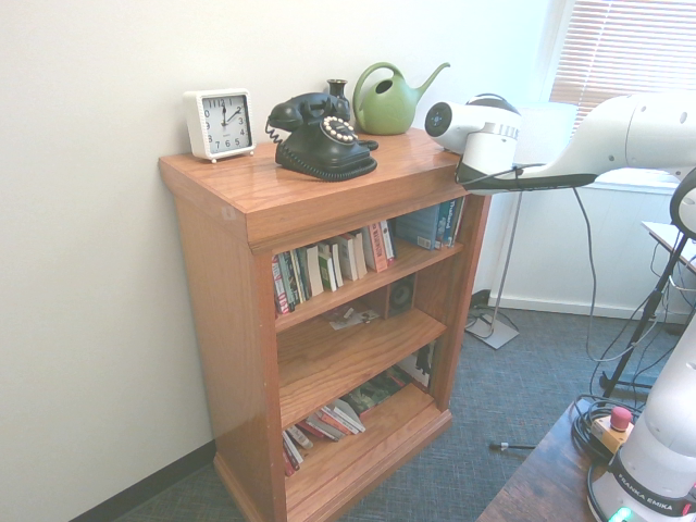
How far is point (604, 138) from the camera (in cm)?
66.8
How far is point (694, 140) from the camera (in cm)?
59.3
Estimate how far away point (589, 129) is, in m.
0.685
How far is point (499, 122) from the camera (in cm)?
81.8
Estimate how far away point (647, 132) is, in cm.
62.5
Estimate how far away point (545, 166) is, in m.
0.757
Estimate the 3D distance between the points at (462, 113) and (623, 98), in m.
0.267
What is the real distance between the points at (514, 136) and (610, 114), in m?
0.189
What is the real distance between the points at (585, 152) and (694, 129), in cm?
13.9
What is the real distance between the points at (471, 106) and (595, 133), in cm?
25.3
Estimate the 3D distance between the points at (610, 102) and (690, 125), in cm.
11.7
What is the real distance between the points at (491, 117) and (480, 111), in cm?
2.5
